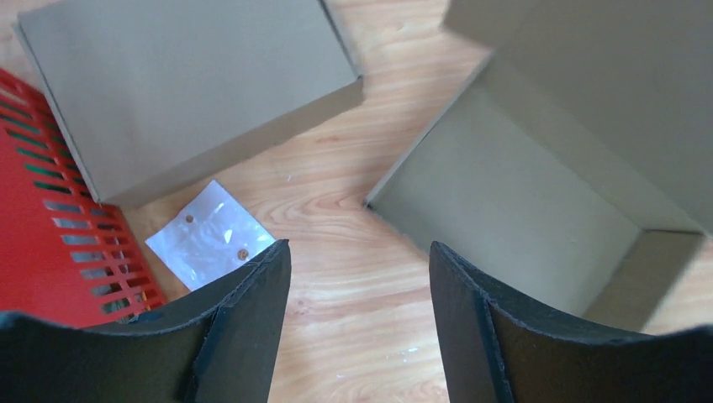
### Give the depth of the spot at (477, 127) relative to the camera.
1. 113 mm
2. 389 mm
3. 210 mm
2. 389 mm

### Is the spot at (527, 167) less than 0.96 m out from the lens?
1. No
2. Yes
2. Yes

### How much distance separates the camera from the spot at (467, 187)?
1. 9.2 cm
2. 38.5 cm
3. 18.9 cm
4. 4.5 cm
2. 38.5 cm

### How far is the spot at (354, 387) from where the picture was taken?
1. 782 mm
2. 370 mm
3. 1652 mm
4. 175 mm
2. 370 mm

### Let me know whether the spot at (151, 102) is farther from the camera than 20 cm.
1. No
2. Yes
2. Yes

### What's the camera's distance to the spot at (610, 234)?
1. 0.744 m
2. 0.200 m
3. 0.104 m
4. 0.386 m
4. 0.386 m

